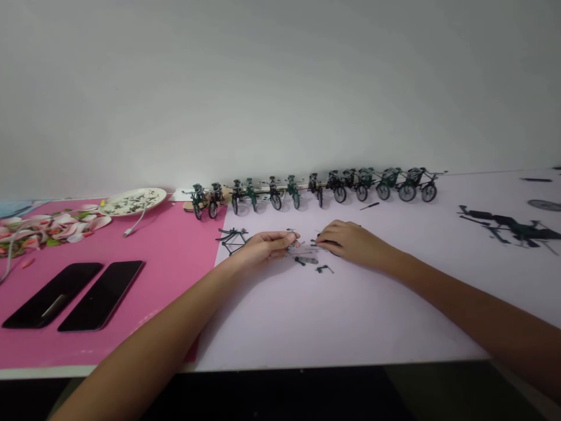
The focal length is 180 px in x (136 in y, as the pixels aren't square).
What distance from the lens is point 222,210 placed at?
0.575 meters

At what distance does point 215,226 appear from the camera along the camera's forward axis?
0.512 m

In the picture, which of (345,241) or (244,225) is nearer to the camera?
(345,241)

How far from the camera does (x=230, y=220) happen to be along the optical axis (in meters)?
0.533

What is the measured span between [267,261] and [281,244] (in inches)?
2.84

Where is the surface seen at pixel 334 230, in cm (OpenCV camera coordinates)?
(10.8, 5.4, 38.5)

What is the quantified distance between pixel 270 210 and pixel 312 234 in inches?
6.66

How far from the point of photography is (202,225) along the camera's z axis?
51.7cm

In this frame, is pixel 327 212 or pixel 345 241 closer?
pixel 345 241

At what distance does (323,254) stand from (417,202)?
1.324 feet

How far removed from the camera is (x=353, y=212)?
55.7cm

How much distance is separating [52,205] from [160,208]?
494 mm

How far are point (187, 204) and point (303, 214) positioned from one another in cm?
39.5

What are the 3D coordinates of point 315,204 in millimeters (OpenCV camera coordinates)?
(108, -27, 596)

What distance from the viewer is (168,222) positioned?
536 millimetres

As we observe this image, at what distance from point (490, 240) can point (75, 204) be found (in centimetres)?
130.7

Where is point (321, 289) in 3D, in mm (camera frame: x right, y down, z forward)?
(70, 184, 327)

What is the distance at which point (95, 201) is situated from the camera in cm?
68.2

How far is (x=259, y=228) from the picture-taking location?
1.641ft

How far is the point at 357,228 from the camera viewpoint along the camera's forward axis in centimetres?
37.6
